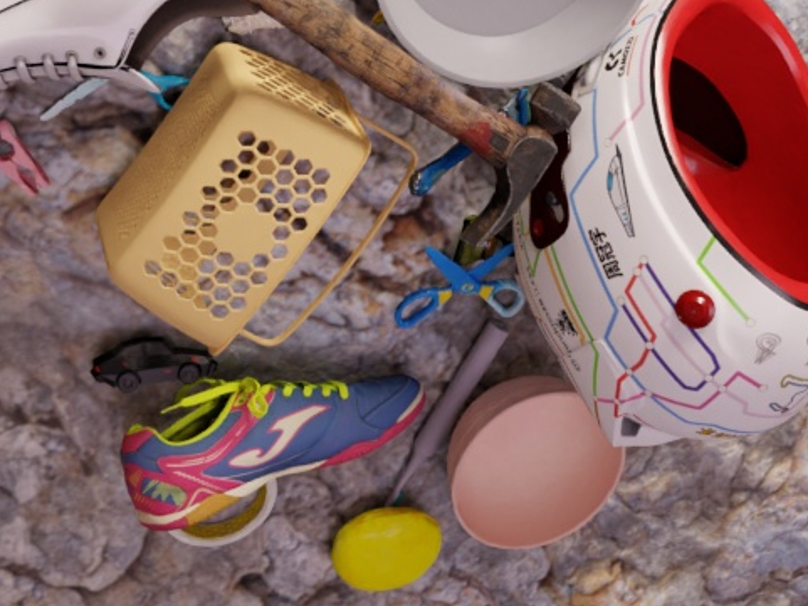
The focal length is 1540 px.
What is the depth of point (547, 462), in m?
1.23
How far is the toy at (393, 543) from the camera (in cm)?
128.1
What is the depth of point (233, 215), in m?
0.99
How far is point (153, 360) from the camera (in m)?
1.11
